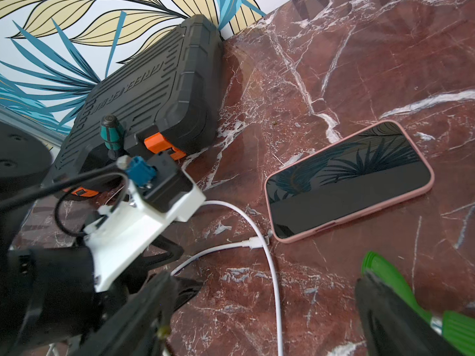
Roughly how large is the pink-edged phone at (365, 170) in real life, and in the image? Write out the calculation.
Real size ≈ 15.0 cm
Edge pixels: (268, 207), (419, 151)
Apparent size = √((419 - 268)² + (207 - 151)²) = 161 px
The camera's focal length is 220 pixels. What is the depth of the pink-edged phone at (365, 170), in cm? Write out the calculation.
Depth = focal length · real size / apparent size = 220 · 15.0 / 161 = 20.5 cm
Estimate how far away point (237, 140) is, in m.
0.329
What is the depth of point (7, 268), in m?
0.126
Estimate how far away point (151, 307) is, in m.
0.077
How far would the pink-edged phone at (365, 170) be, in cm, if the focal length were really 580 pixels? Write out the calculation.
Depth = focal length · real size / apparent size = 580 · 15.0 / 161 = 54.0 cm
